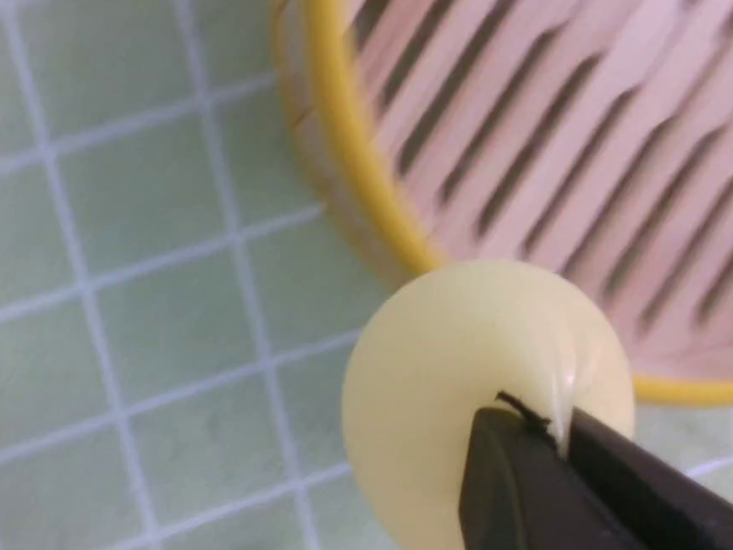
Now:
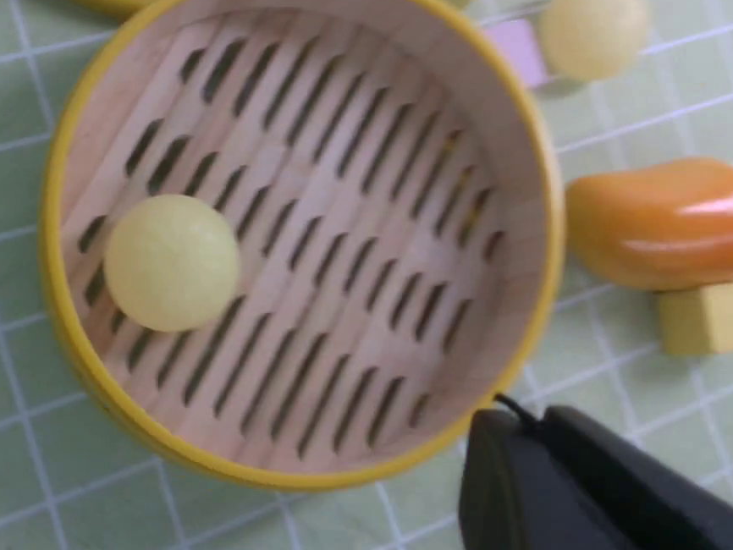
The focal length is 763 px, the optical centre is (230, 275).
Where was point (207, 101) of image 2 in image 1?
out of view
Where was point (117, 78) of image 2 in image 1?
out of view
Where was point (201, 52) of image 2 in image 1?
out of view
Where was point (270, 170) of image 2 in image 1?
out of view
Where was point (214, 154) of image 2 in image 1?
out of view
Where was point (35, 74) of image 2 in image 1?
out of view
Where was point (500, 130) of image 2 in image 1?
out of view
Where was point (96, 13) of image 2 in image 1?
out of view
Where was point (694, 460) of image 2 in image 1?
out of view
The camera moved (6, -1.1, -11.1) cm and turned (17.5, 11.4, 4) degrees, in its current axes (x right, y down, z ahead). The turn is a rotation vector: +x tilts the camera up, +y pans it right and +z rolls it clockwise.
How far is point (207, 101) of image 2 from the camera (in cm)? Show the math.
Match in image 1: out of view, so can't triangulate
Estimated depth ≈ 35.4 cm
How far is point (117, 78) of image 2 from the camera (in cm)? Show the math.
Match in image 1: out of view, so can't triangulate
Estimated depth ≈ 32.6 cm
